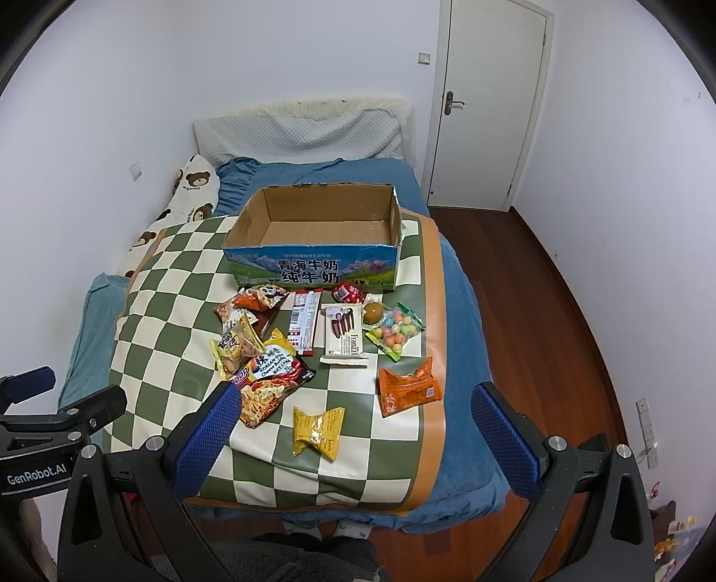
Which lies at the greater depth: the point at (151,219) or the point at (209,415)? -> Comparing the point at (209,415) and the point at (151,219), the more distant object is the point at (151,219).
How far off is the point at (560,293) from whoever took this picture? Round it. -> Measured from the camera, the point at (560,293) is 165 centimetres away.
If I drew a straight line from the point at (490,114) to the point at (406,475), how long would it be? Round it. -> The distance separating the point at (490,114) and the point at (406,475) is roughly 230 centimetres.
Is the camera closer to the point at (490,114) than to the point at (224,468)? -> no
